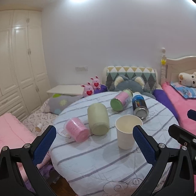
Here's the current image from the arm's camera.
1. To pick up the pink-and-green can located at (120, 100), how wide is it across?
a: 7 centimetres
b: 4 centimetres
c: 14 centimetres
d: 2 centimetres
a
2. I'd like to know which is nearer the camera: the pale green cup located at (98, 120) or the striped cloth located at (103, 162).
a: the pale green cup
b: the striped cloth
b
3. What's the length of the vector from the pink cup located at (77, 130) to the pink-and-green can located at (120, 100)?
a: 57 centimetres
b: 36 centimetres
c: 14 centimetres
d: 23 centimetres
d
